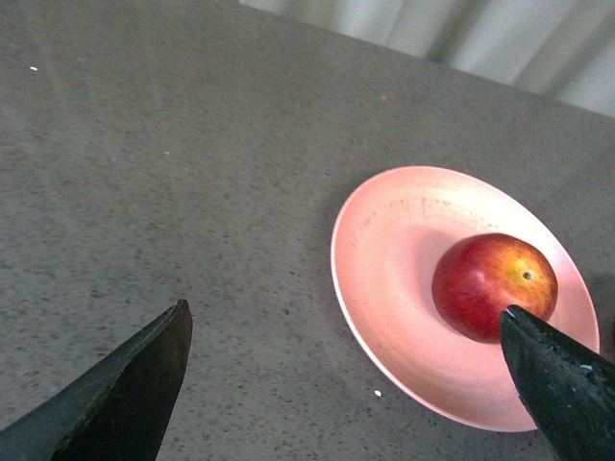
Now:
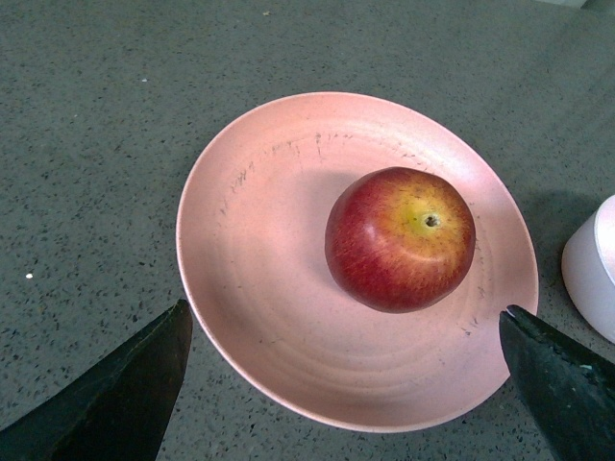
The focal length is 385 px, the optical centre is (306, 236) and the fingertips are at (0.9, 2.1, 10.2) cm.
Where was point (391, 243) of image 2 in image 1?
[498, 286]
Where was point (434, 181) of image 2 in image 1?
[530, 247]
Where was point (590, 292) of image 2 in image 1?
out of view
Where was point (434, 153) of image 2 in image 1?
[515, 227]
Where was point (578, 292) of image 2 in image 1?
out of view
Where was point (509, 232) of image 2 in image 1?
[574, 299]
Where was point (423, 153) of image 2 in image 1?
[505, 225]
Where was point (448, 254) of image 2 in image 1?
[539, 301]
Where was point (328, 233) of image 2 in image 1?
[438, 273]
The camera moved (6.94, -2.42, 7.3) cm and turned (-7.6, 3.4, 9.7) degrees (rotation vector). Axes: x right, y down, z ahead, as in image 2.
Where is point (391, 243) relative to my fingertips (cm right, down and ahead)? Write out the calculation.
Same point in image 1: (498, 286)
Lens distortion: small
With the camera's turn undone = (498, 286) rotated by (7.6, -3.4, -9.7) degrees = (471, 204)
Shift in x = 471 - 391 = 80 px
Pixels from centre = 471 - 306 = 165 px
Depth = (focal length * move right - pixels from centre * move ahead) / shift = (385 * 6.94 - 165 * 7.3) / 80 = (2671.9 - 1204.5) / 80 = 1467.4 / 80 = 18.3 cm
Right of the camera = (x - centre x) * depth / focal length = (391 - 306) * 18.3 / 385 = 4.0 cm
Down from the camera = (y - centre y) * depth / focal length = (243 - 236) * 18.3 / 385 = 0.3 cm
From the fingertips = (right, down, depth) - fingertips = (4.0, 0.3, 18.3) - (0.9, 2.1, 10.2) = (3.1, -1.8, 8.1) cm
Between the fingers? no
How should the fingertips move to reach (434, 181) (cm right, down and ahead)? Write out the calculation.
Same point in image 1: (530, 247)
Lens distortion: small
With the camera's turn undone = (530, 247) rotated by (7.6, -3.4, -9.7) degrees = (497, 161)
Shift in x = 497 - 434 = 63 px
Pixels from centre = 497 - 306 = 191 px
Depth = (focal length * move right - pixels from centre * move ahead) / shift = (385 * 6.94 - 191 * 7.3) / 63 = (2671.9 - 1394.3) / 63 = 1277.6 / 63 = 20.3 cm
Right of the camera = (x - centre x) * depth / focal length = (434 - 306) * 20.3 / 385 = 6.7 cm
Down from the camera = (y - centre y) * depth / focal length = (181 - 236) * 20.3 / 385 = -2.9 cm
From the fingertips = (right, down, depth) - fingertips = (6.7, -2.9, 20.3) - (0.9, 2.1, 10.2) = (5.8, -5.0, 10.1) cm
Between the fingers? no
